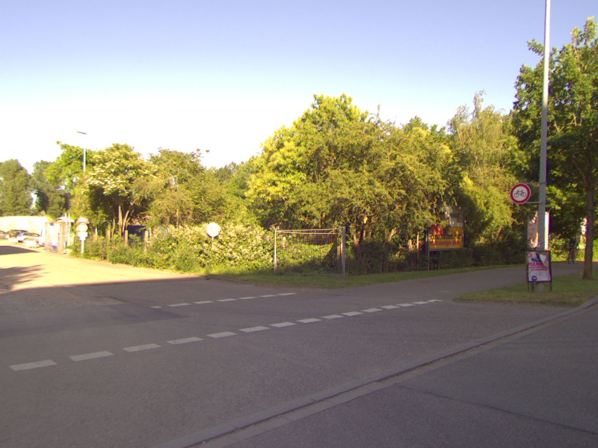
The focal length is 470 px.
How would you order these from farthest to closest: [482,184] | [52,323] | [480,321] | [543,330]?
1. [482,184]
2. [480,321]
3. [543,330]
4. [52,323]

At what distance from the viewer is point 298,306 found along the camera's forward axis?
10.2 meters

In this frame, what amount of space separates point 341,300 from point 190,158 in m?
22.6

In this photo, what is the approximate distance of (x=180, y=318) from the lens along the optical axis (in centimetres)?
838

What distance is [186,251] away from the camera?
19.2 metres

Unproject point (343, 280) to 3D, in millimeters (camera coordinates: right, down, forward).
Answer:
(1449, 1831, 15888)

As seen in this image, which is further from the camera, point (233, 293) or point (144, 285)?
point (144, 285)

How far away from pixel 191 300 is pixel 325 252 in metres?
11.9

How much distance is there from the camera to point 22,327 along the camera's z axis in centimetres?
711

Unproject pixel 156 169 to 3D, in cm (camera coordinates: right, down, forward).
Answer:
(-872, -322, 2809)

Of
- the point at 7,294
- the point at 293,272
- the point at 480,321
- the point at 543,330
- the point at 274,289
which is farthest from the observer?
the point at 293,272

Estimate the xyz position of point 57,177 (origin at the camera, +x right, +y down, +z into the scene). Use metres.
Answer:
(-19.26, -3.59, 35.86)

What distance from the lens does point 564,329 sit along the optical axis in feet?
28.2

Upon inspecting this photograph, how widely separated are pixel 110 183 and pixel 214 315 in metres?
18.5

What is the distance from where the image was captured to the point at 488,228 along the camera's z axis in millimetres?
29547

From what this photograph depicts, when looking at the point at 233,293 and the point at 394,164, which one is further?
the point at 394,164

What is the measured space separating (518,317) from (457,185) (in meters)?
14.9

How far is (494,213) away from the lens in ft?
94.5

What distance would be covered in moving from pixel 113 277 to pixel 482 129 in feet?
122

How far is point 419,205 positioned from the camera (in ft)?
74.7

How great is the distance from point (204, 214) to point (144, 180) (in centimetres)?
687

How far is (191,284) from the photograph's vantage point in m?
14.4

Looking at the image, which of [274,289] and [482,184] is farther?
[482,184]
